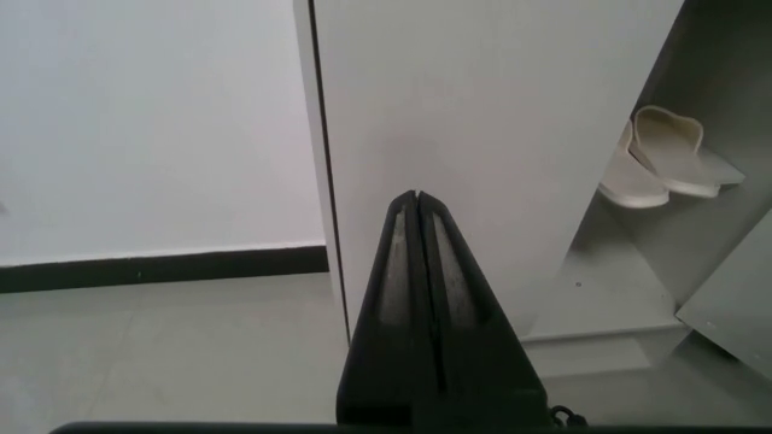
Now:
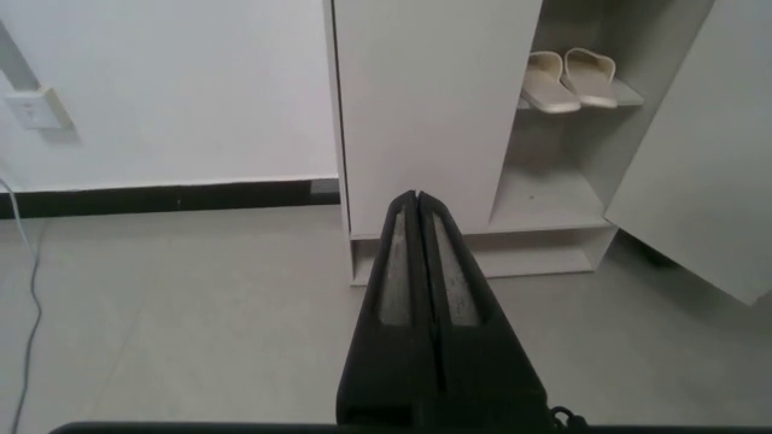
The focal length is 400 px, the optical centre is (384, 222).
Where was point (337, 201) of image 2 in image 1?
[332, 271]
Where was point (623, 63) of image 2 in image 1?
[710, 122]
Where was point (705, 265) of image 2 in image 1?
out of view
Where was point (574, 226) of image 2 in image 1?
[638, 329]
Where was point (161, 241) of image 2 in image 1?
[115, 328]
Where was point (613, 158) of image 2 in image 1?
[690, 242]
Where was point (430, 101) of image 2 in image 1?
[462, 208]
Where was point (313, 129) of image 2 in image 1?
[300, 192]
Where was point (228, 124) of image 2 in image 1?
[194, 189]
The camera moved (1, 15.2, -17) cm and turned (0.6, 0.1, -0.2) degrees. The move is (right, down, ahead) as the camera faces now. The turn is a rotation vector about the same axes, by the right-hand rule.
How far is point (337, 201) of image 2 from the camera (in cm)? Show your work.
Match in image 1: (332, 271)
Lens distortion: small
With the camera's turn undone = (332, 271) rotated by (-0.6, -0.1, 0.2) degrees = (331, 275)
Disparity in y = 275 - 201 = 74 px
Pixels from centre = 275 - 222 = 53 px
Depth = (focal length * move down - pixels from centre * move ahead) / disparity = (400 * 15.2 - 53 * (-17)) / 74 = (6080 - (-901)) / 74 = 6981 / 74 = 94.3 cm
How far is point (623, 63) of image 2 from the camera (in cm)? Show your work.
Match in image 1: (710, 122)
Lens distortion: small
With the camera's turn undone = (710, 122) rotated by (-0.6, -0.1, 0.2) degrees = (708, 128)
Disparity in x = 708 - 623 = 85 px
Pixels from centre = 708 - 384 = 324 px
Depth = (focal length * move right - pixels from centre * move ahead) / disparity = (400 * 1 - 324 * (-17)) / 85 = (400 - (-5508)) / 85 = 5908 / 85 = 69.5 cm
